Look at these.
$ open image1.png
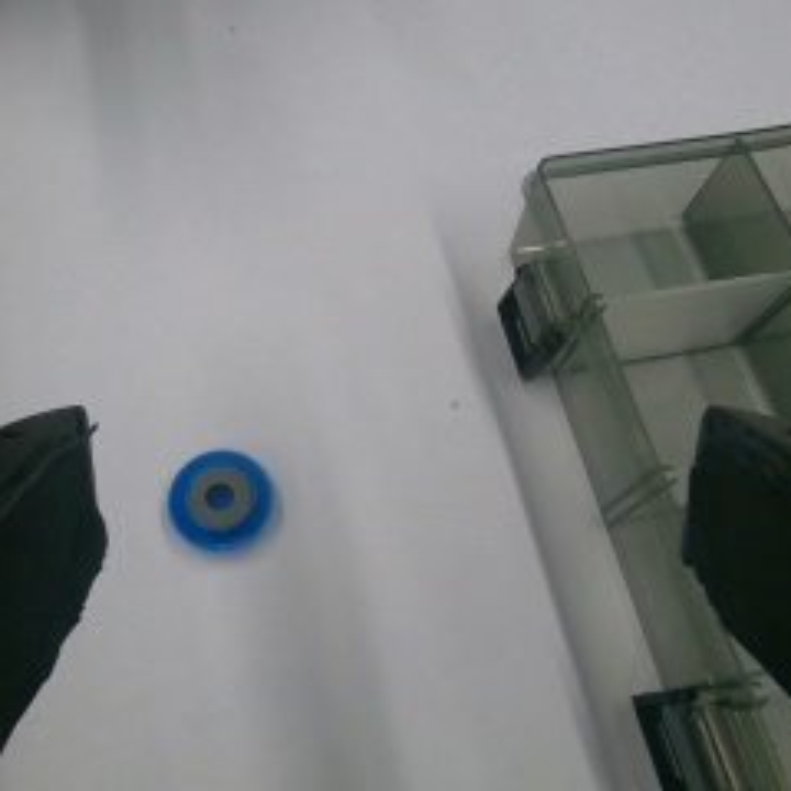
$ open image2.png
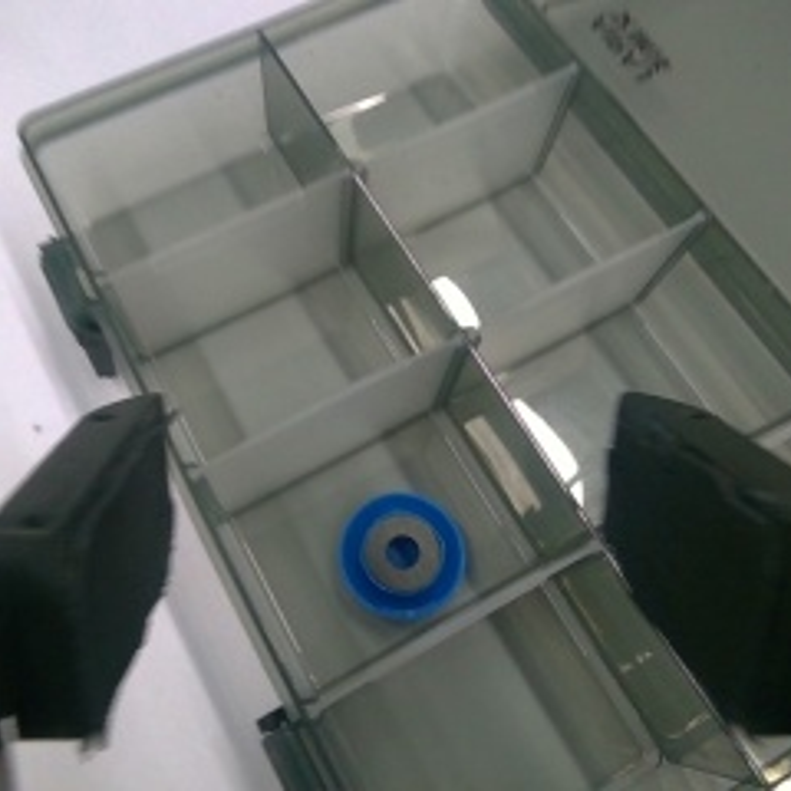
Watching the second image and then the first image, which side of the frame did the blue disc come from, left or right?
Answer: right
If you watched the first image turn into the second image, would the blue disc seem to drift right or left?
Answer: right
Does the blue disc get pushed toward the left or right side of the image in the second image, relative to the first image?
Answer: right
